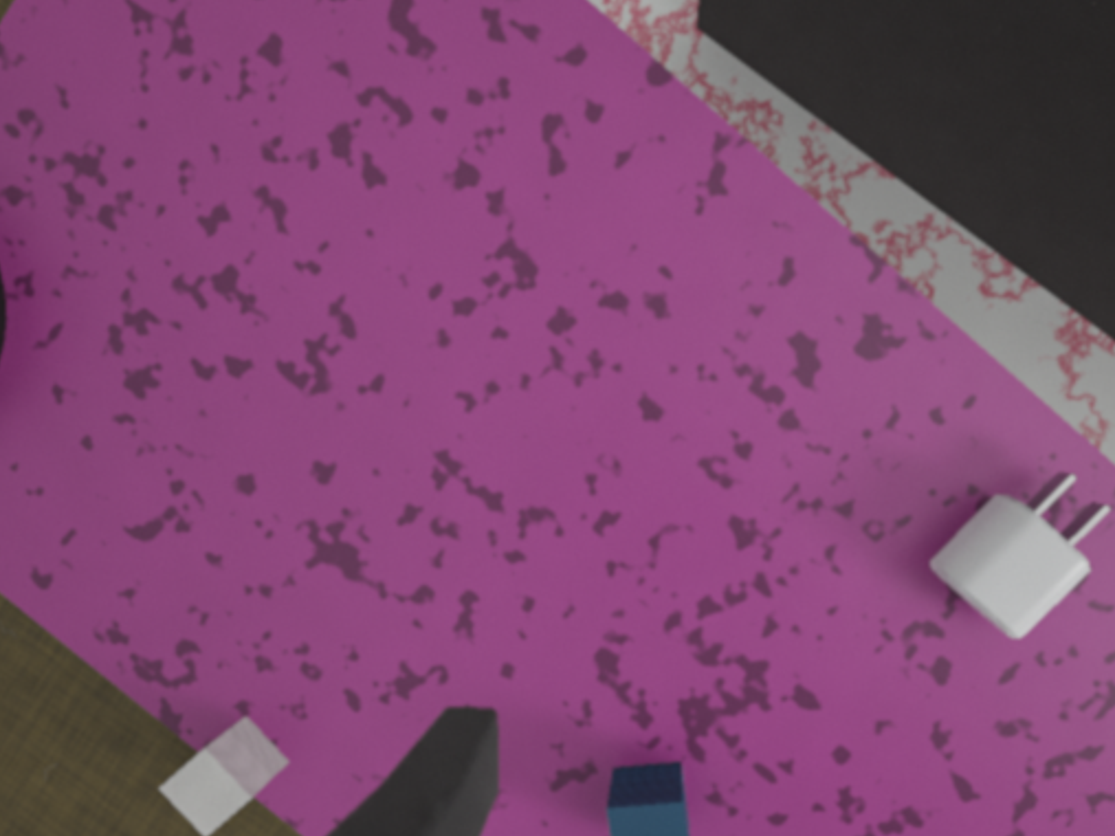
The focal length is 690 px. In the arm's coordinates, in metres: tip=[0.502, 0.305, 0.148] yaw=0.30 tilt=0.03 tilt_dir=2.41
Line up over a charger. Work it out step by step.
Charger: at (1017, 557)
Where the gripper would land: (737, 569)
Error right in the image ≈ 0.072 m
Error up in the image ≈ 0.009 m
Image right, in the arm's axes = (cos(yaw), sin(yaw)) = (cos(0.30), sin(0.30)) = (0.955, 0.296)
Image up, in the arm's axes = (-sin(yaw), cos(yaw)) = (-0.296, 0.955)
Move = error right × image right + error up × image up = 0.072 × (0.955, 0.296) + 0.009 × (-0.296, 0.955) = (0.066, 0.030) m
Goal = tip + move = (0.502, 0.305) + (0.066, 0.030) = (0.568, 0.335) m
Distance to move = √(0.066² + 0.030²) = 0.072 m
Lined up already (within 0.02 m)? 0.072 ≥ 0.02, so no
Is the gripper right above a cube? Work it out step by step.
Cube: at (649, 821)
Where the gripper would land: (737, 569)
Error right in the image ≈ -0.024 m
Error up in the image ≈ -0.069 m
Image right, in the arm's axes = (cos(yaw), sin(yaw)) = (cos(0.30), sin(0.30)) = (0.955, 0.296)
Image up, in the arm's axes = (-sin(yaw), cos(yaw)) = (-0.296, 0.955)
Move = error right × image right + error up × image up = -0.024 × (0.955, 0.296) + (-0.069) × (-0.296, 0.955) = (-0.002, -0.073) m
Goal = tip + move = (0.502, 0.305) + (-0.002, -0.073) = (0.500, 0.232) m
Distance to move = √((-0.002)² + (-0.073)²) = 0.073 m
Lined up (within 0.02 m)? 0.073 ≥ 0.02, so no
